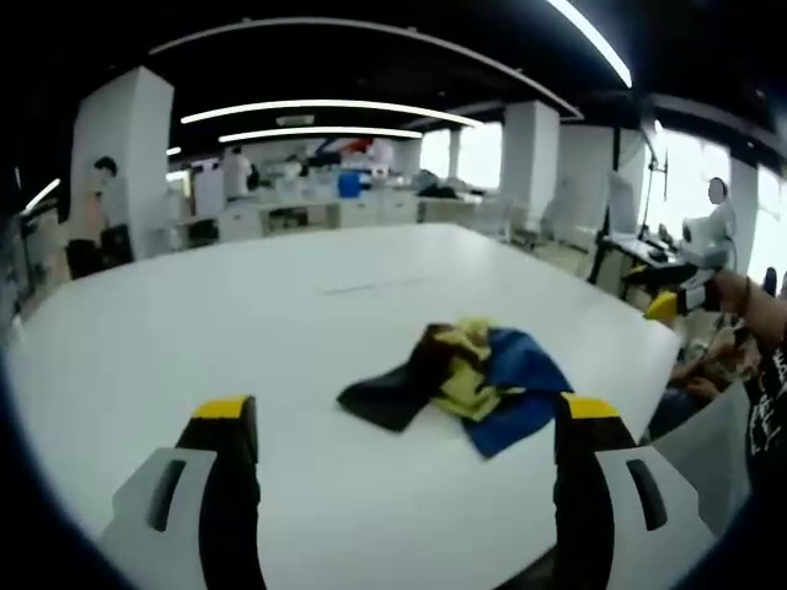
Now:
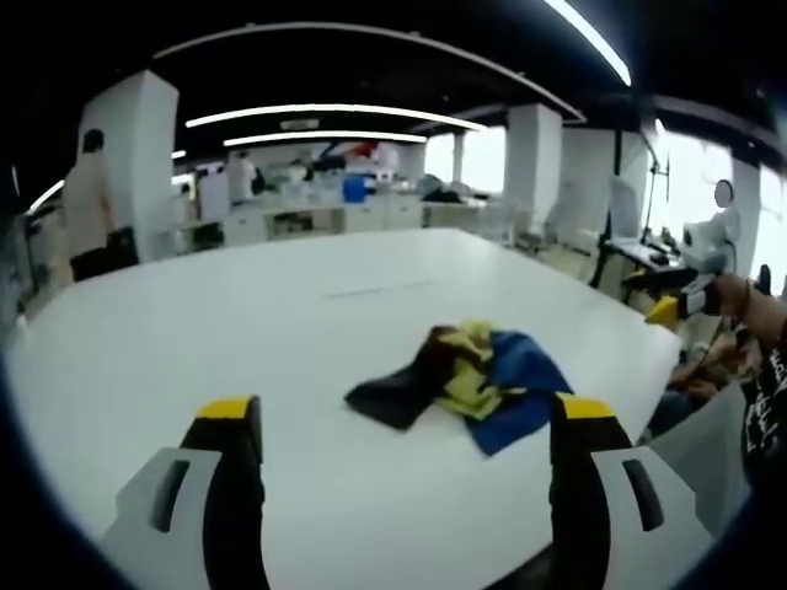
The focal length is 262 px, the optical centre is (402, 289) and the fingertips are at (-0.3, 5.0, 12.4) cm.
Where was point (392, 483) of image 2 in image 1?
[388, 487]
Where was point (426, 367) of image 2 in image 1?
[422, 366]
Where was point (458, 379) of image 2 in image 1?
[454, 378]
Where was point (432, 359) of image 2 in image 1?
[427, 358]
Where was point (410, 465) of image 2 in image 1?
[405, 468]
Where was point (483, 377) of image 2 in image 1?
[481, 377]
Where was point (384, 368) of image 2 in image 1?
[378, 367]
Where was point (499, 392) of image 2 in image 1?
[497, 392]
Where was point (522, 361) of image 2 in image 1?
[520, 360]
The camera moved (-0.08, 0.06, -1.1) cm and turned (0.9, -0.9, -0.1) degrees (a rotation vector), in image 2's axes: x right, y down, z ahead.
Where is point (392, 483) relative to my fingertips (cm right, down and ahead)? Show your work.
In image 1: (388, 487)
Lens distortion: too large to triangulate
Depth ≈ 19.9 cm
Right of the camera ≈ -1.0 cm
Down from the camera ≈ 18.6 cm
From the fingertips = (right, down, depth) - fingertips = (-1.0, 18.6, 19.9) - (-0.3, 5.0, 12.4) = (-0.7, 13.6, 7.5) cm
Would closing now pinch that exact spot? no
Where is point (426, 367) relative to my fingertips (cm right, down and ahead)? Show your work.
In image 1: (422, 366)
Lens distortion: small
Corrected for the turn = (422, 366) rotated by (-0.9, 0.9, 0.1) degrees = (426, 371)
Shift in y = 371 - 367 = 4 px, too small to triangulate
Depth ≈ 32.2 cm
Right of the camera ≈ 3.0 cm
Down from the camera ≈ 9.9 cm
From the fingertips = (right, down, depth) - fingertips = (3.0, 9.9, 32.2) - (-0.3, 5.0, 12.4) = (3.3, 4.9, 19.8) cm
Would closing now pinch that exact spot? no
